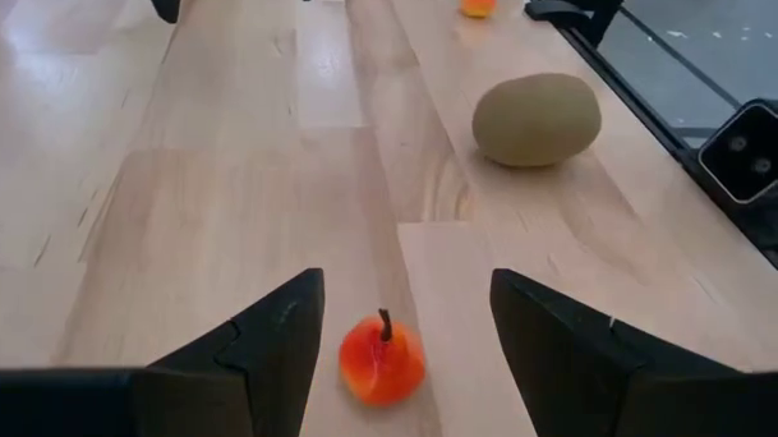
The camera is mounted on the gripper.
What's the straight-line gap from fingertip to the small orange-red fruit @ 382,359 (inches)? Round it. Leave out the unit.
=> 2
